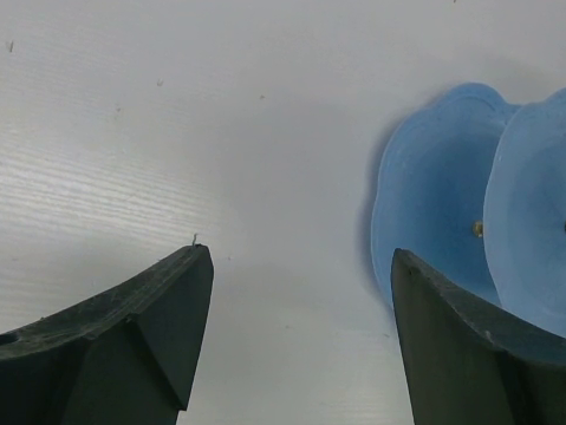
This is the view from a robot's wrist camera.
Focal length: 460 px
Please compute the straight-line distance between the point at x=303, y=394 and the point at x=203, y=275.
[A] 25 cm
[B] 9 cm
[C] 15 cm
A
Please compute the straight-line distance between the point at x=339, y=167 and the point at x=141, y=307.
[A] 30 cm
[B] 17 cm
A
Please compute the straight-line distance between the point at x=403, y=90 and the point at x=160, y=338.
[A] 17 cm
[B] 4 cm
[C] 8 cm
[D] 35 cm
D
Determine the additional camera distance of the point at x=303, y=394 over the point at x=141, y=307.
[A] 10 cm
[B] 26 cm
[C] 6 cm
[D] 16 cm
B
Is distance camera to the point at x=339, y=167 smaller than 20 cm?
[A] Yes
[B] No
B
